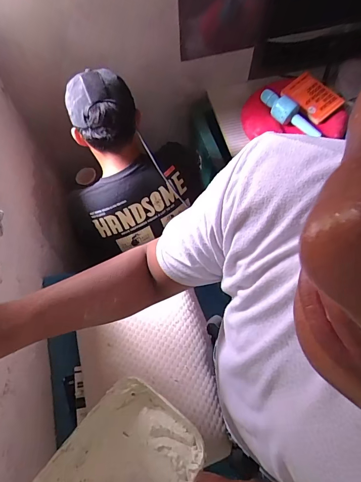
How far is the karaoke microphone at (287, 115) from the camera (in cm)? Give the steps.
Opposite edges: (262, 92), (321, 136)
Actual size across the line of sight ≈ 26.0 cm
Size in the image = √((321 - 262)² + (136 - 92)²) = 74 px
Focal length ≈ 320 px
Depth = focal length × actual size / size in the image = 320 × 26.0 / 74 = 112.4 cm
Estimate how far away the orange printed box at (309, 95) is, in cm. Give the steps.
Opposite edges: (294, 79), (332, 114)
Actual size across the line of sight ≈ 18.3 cm
Size in the image = √((332 - 294)² + (114 - 79)²) = 52 px
Depth = focal length × actual size / size in the image = 320 × 18.3 / 52 = 112.6 cm
